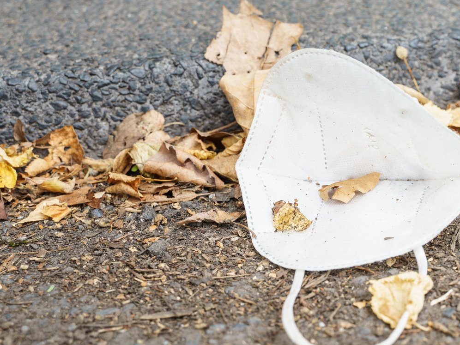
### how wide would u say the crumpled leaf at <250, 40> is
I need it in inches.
about 2.8 inches

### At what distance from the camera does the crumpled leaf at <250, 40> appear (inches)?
about 21.5 inches

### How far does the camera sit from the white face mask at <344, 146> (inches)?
about 18.6 inches

